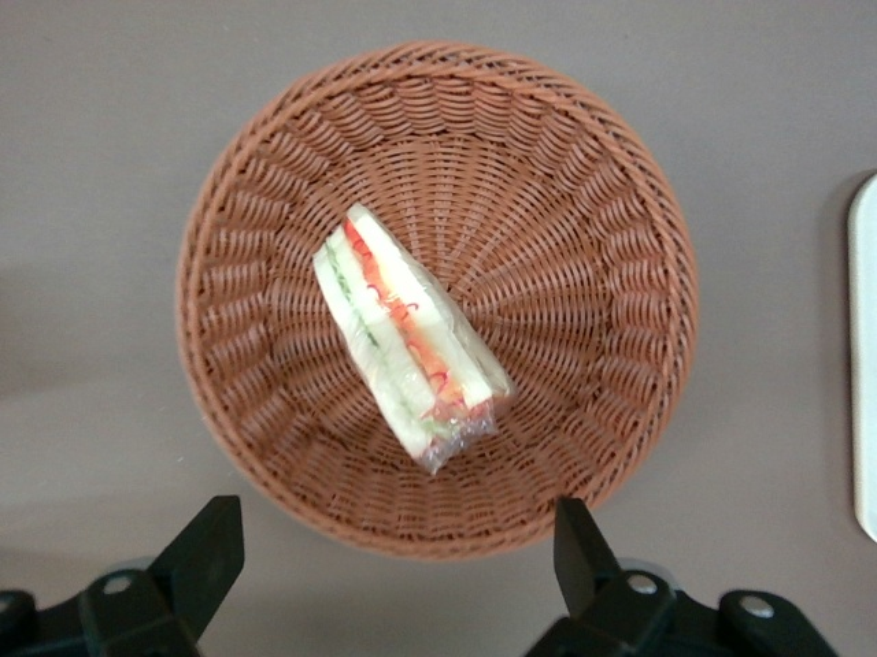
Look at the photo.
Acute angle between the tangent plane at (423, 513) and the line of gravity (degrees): 36°
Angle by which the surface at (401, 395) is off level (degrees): 31°
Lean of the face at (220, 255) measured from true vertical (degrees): 27°
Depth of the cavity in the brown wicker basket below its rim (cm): 5.1 centimetres
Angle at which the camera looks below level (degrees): 80°
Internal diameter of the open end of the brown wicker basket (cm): 27.6 centimetres
